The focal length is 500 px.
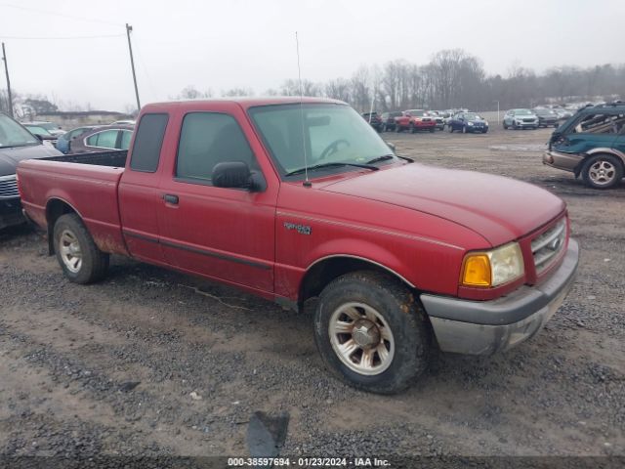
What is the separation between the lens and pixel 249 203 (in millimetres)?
3686

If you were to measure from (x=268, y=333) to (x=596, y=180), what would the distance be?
30.3 ft

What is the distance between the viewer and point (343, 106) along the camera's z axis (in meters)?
4.75

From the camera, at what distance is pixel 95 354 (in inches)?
160

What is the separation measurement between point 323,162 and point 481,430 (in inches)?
84.7

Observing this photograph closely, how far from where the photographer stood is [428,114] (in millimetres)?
37969

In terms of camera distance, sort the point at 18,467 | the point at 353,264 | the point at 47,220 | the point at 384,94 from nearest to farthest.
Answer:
the point at 18,467 → the point at 353,264 → the point at 47,220 → the point at 384,94

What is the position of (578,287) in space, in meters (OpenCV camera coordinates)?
(2.65, 0.53, 5.03)

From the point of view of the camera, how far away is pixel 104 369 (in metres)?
3.81

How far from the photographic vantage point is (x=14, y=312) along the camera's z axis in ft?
16.4

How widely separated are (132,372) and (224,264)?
1050 millimetres

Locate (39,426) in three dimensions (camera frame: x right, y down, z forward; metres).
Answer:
(-1.71, 1.20, 3.16)

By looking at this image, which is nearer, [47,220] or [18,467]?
[18,467]

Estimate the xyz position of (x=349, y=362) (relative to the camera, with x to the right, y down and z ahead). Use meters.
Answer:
(0.25, 0.88, 3.45)

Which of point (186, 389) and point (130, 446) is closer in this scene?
point (130, 446)

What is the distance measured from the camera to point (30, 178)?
584cm

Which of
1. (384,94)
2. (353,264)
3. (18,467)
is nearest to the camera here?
(18,467)

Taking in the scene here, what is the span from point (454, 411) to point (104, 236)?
146 inches

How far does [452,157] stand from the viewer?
17719 mm

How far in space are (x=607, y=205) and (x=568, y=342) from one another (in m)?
6.11

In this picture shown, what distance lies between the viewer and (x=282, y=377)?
3.62m

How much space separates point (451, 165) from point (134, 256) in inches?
476

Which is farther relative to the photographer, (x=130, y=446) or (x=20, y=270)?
(x=20, y=270)
